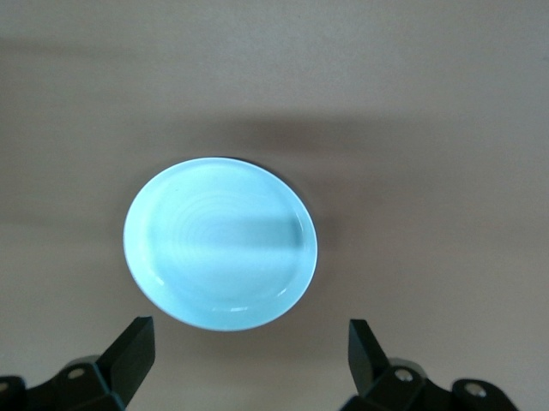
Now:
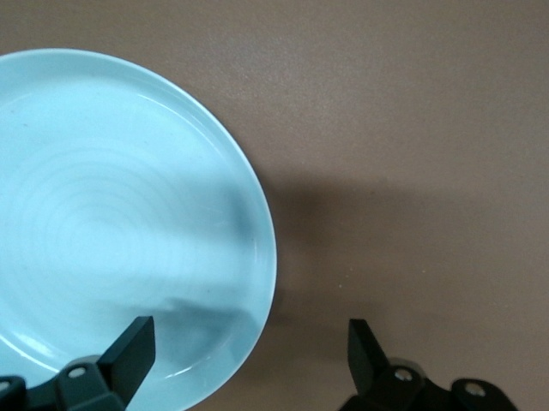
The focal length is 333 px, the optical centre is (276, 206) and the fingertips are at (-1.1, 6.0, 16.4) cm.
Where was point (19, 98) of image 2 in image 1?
[172, 178]
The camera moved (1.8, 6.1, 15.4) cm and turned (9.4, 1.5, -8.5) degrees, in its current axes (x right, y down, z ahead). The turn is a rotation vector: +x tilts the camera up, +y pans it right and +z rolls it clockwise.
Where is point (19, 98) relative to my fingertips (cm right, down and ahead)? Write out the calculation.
Same point in image 1: (172, 178)
Lens distortion: small
Corrected for the turn = (172, 178) rotated by (-9.4, -1.5, 8.5) degrees = (164, 217)
Shift in x = 164 − 19 = 145 px
Pixels from centre = 164 − 276 = -112 px
Depth = (focal length × move right − pixels from centre × move ahead) / shift = (333 × 1.8 − (-112) × 15.4) / 145 = (599.4 − (-1724.8)) / 145 = 2324.2 / 145 = 16.0 cm
Right of the camera ≈ -12.5 cm
Down from the camera ≈ -5.3 cm
Offset = (right, down, depth) − fingertips = (-12.5, -5.3, 16.0) − (-1.1, 6.0, 16.4) = (-11.4, -11.3, -0.4) cm
If I closed now, would that point be between the fingertips? no
